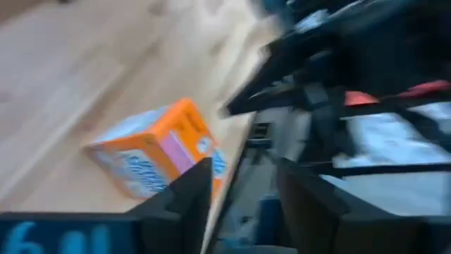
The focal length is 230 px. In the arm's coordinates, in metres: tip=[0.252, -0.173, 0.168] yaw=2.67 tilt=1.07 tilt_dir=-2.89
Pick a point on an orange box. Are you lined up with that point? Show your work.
Orange box: pixel (148, 150)
Going straight down, the gripper lands at: (85, 181)
Error right in the image ≈ -0.003 m
Error up in the image ≈ 0.017 m
Image right, in the arm's axes = (cos(yaw), sin(yaw)) = (cos(2.67), sin(2.67)) = (-0.891, 0.454)
Image up, in the arm's axes = (-sin(yaw), cos(yaw)) = (-0.454, -0.891)
Move = error right · image right + error up · image up = -0.003 · (-0.891, 0.454) + 0.017 · (-0.454, -0.891) = (-0.005, -0.017) m
New position = tip + move = (0.252, -0.173) + (-0.005, -0.017) = (0.247, -0.190) m
Length of the move = √((-0.005)² + (-0.017)²) = 0.018 m
Lined up (within 0.02 m)? 0.018 < 0.02, so yes
